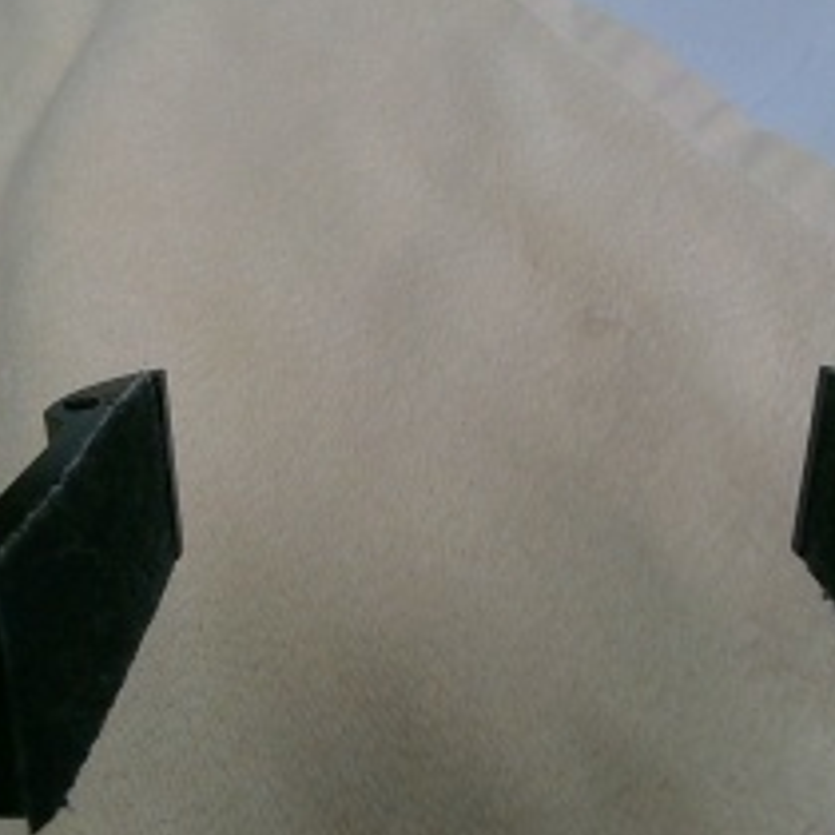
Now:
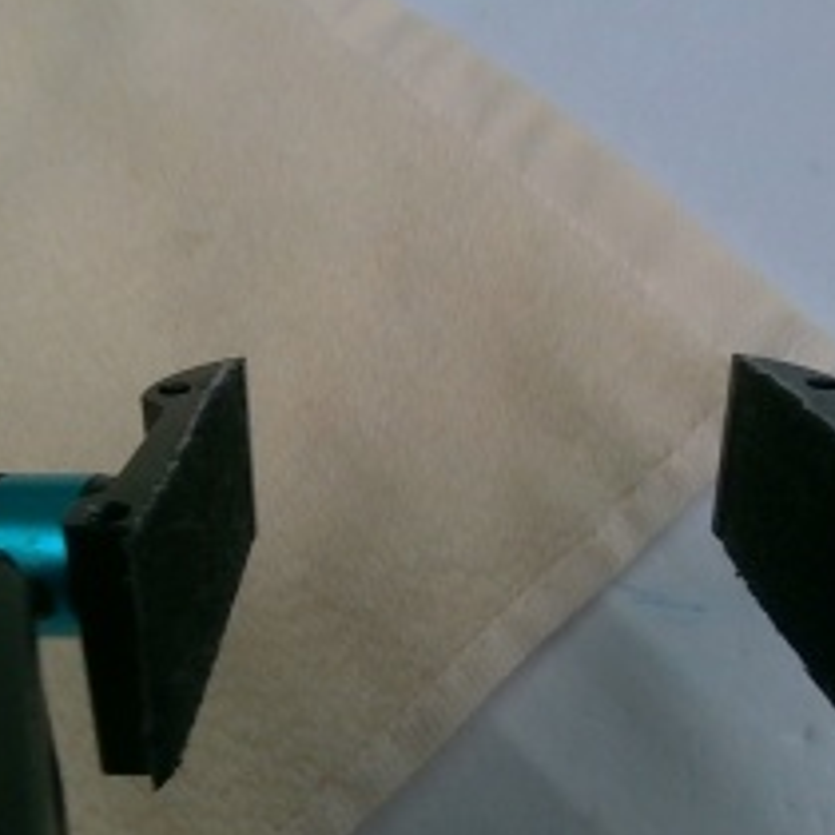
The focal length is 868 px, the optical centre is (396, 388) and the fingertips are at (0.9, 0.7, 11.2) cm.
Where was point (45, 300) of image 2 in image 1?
[472, 370]
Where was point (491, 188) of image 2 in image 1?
out of view
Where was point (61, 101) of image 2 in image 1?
[455, 193]
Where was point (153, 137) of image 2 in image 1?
[546, 230]
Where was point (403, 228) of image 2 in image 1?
[798, 327]
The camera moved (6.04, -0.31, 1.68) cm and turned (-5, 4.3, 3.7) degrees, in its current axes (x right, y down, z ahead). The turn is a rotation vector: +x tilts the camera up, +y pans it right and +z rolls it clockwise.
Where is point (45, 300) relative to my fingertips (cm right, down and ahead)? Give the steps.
Match in image 1: (472, 370)
Lens distortion: small
With the camera's turn undone = (472, 370) rotated by (5, -4.3, -3.7) degrees = (403, 291)
Disparity in x = 403 - 45 = 358 px
Pixels from centre = 403 - 396 = 7 px
Depth = (focal length * move right - pixels from centre * move ahead) / disparity = (868 * 6.04 - 7 * 1.68) / 358 = (5242.72 - 11.76) / 358 = 5230.96 / 358 = 14.6 cm
Right of the camera = (x - centre x) * depth / focal length = (45 - 396) * 14.6 / 868 = -5.9 cm
Down from the camera = (y - centre y) * depth / focal length = (300 - 388) * 14.6 / 868 = -1.5 cm
From the fingertips = (right, down, depth) - fingertips = (-5.9, -1.5, 14.6) - (0.9, 0.7, 11.2) = (-6.8, -2.2, 3.4) cm
Between the fingers? no
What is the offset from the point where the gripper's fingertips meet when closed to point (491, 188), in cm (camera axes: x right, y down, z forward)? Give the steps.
Match in image 1: out of view, so can't triangulate
Depth ≈ 15.0 cm
Right of the camera = (x - centre x) * depth / focal length = (491 - 396) * 15.0 / 868 = 1.6 cm
Down from the camera = (y - centre y) * depth / focal length = (188 - 388) * 15.0 / 868 = -3.5 cm
From the fingertips = (right, down, depth) - fingertips = (1.6, -3.5, 15.0) - (0.9, 0.7, 11.2) = (0.7, -4.2, 3.8) cm
Between the fingers? no
